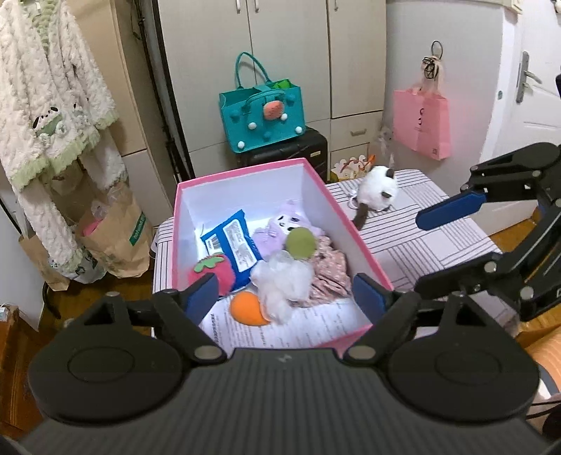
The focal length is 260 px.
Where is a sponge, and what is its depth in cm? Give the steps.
Position in the image: (301, 240)
Opposite edges: (285, 244), (315, 241)
Size in the image = √((315 - 285)² + (244 - 241)²) = 30 px
Actual size ≈ 4.1 cm
Depth = focal length × actual size / size in the image = 260 × 4.1 / 30 = 35.5 cm
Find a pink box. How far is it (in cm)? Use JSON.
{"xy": [258, 190], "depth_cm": 42.3}
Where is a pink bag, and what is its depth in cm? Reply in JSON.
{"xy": [421, 112], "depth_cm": 96.2}
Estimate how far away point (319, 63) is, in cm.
101.4
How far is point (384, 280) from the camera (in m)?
0.23
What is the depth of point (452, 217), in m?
0.17
